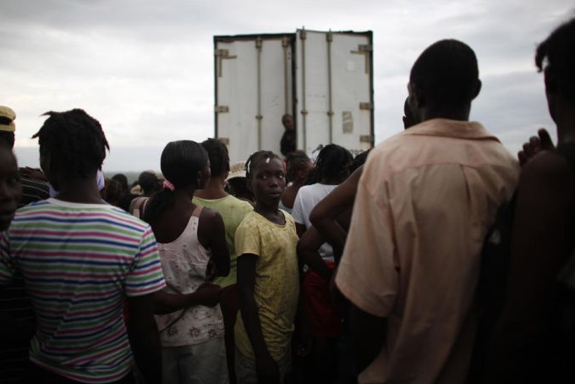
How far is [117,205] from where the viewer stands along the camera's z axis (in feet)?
20.2

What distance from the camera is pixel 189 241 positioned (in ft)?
8.10

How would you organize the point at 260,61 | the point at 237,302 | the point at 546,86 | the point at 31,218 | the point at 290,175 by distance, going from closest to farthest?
the point at 546,86 → the point at 31,218 → the point at 237,302 → the point at 290,175 → the point at 260,61

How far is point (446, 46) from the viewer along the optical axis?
156 centimetres

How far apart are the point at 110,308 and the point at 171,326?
31.8 inches

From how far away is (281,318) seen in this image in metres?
2.70

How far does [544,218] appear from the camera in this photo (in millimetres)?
1190

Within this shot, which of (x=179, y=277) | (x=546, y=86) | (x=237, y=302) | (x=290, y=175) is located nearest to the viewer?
(x=546, y=86)

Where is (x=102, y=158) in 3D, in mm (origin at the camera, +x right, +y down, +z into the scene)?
(-769, -139, 1888)

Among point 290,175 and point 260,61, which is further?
point 260,61

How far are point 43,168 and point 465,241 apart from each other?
1648 millimetres

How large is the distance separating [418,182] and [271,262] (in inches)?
55.5

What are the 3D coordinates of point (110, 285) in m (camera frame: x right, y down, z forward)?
(-0.66, 0.35, 1.69)

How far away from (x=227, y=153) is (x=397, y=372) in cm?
236

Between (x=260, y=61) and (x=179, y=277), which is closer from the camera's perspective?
(x=179, y=277)

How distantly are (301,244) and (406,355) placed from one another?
4.14 ft

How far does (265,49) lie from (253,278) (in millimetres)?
6140

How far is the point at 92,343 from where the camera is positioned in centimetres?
173

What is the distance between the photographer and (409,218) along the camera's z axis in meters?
1.46

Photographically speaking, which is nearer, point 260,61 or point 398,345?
point 398,345

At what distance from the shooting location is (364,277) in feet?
4.90

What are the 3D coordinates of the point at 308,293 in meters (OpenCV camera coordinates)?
(0.14, 0.67, 3.03)

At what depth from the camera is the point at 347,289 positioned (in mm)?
1516
